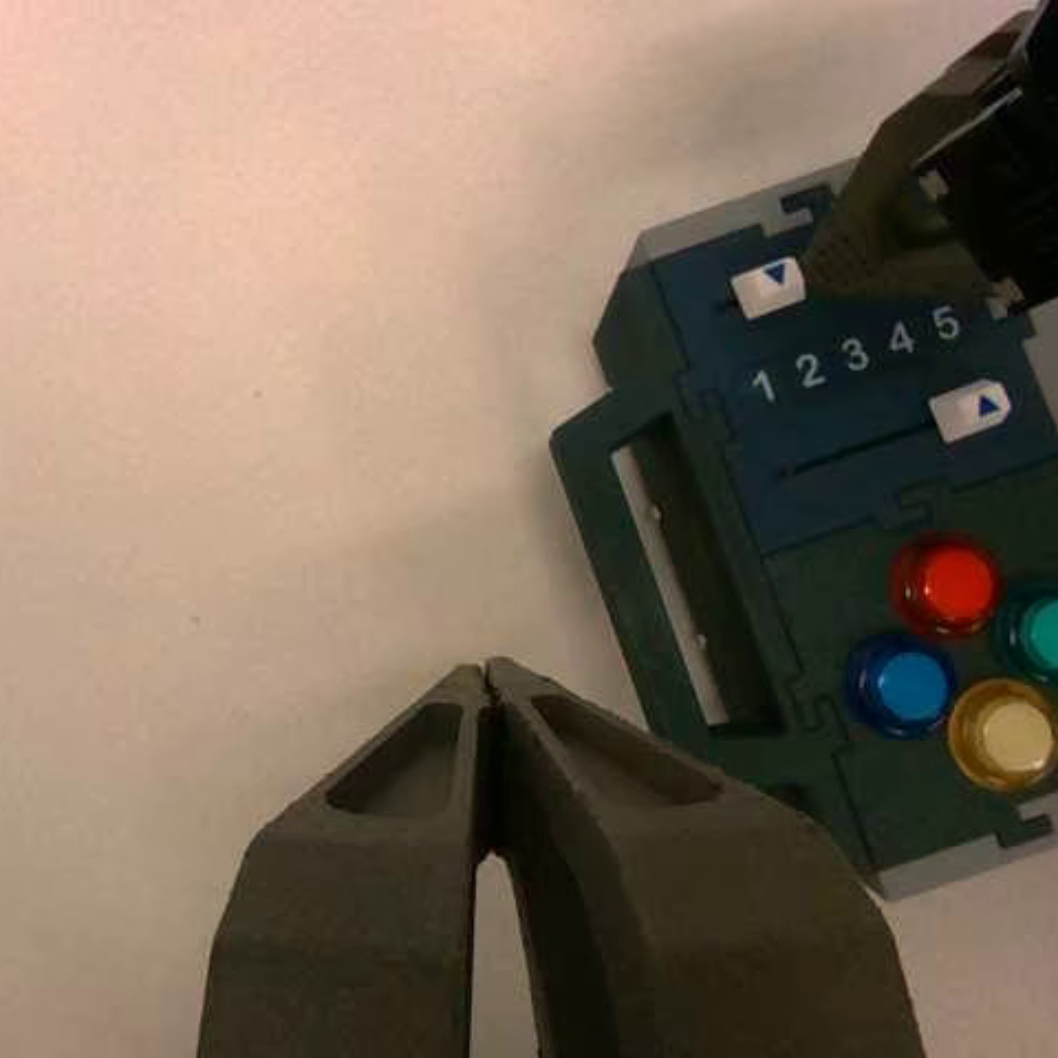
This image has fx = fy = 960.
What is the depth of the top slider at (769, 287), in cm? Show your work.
Actual size ≈ 2.1 cm
Opposite edges: (737, 299), (804, 275)
Size in the image = √((804 - 737)² + (299 - 275)²) = 71 px
Depth = focal length · actual size / size in the image = 960 · 2.1 / 71 = 28.4 cm
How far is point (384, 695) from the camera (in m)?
0.381
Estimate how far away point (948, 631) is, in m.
0.285
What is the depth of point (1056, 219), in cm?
16.8
